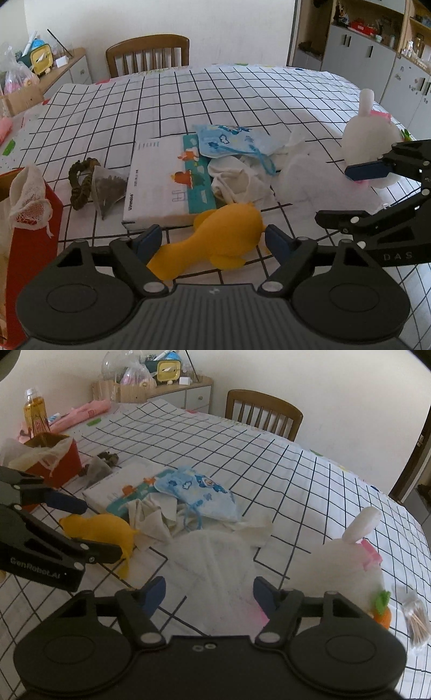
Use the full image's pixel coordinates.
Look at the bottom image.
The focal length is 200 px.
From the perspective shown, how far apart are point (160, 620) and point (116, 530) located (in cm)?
9.4

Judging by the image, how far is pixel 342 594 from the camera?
0.354ft

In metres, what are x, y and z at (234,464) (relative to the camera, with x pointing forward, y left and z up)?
(0.343, -0.040, 0.126)

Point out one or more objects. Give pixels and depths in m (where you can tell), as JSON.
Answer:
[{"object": "flat white cloth", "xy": [215, 565], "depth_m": 0.203}, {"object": "white plush rabbit", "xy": [336, 565]}]

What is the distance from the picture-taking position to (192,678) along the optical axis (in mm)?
41

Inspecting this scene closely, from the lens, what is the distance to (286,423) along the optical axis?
0.875 meters

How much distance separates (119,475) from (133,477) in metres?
0.025

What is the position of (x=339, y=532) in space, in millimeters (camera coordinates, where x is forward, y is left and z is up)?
(260, -194, 2)

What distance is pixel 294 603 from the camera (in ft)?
0.261

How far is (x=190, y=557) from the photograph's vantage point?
0.676 feet

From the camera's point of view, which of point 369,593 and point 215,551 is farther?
point 215,551

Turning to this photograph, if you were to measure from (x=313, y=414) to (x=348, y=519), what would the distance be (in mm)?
924

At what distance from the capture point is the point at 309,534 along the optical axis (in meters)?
0.249

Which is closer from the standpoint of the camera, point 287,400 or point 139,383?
point 139,383

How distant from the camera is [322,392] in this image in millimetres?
751

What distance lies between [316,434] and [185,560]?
3.715 ft

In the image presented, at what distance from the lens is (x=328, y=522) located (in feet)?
0.890

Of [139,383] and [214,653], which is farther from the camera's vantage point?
[139,383]
